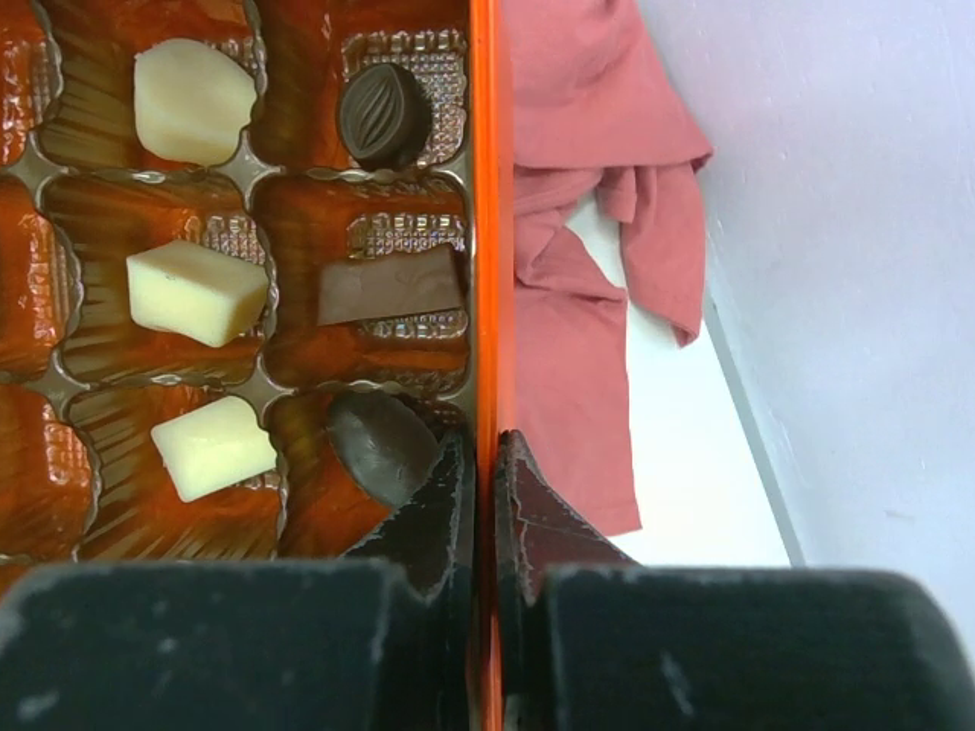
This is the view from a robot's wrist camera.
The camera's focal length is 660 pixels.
How wide is the chocolate at 383,110, so I know how far to open the claw? approximately 2.2 centimeters
